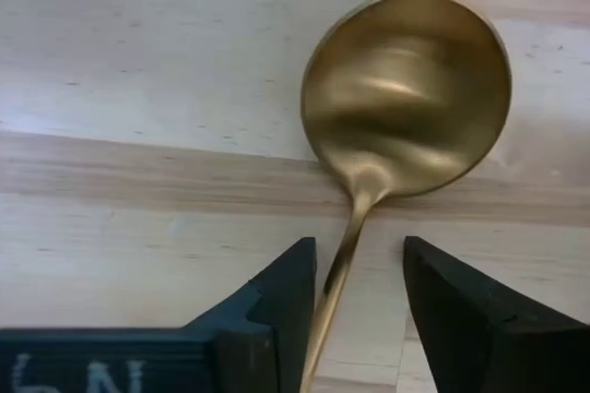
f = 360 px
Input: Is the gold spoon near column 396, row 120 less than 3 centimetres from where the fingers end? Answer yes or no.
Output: No.
